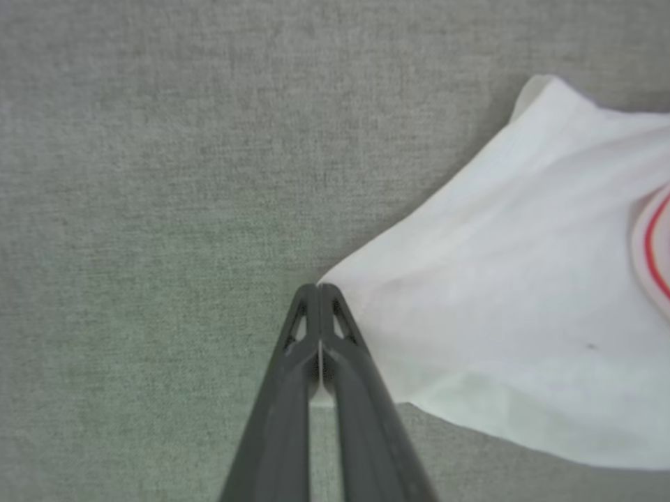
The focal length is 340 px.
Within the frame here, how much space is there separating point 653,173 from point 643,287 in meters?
0.038

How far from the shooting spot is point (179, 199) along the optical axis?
0.348ft

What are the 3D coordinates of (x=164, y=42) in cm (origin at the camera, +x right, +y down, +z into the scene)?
(-5.3, -6.5, 10.1)

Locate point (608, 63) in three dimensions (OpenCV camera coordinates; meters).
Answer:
(0.086, -0.059, 0.105)

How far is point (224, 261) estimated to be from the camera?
0.356ft

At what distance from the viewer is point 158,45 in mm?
101

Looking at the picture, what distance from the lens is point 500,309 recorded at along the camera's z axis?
4.47 inches

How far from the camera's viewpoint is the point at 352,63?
10.3cm

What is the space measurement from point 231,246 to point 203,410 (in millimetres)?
58

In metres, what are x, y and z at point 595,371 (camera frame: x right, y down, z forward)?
(0.087, 0.040, 0.117)

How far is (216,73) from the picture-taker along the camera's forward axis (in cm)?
10.2

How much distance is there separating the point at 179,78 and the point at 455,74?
0.279 ft

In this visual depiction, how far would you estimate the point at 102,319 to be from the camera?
0.110 metres

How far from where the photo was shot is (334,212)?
10.8 centimetres

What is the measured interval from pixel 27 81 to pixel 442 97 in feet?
0.432

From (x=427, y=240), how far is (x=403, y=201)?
0.014 m

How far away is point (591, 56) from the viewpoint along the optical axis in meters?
0.105
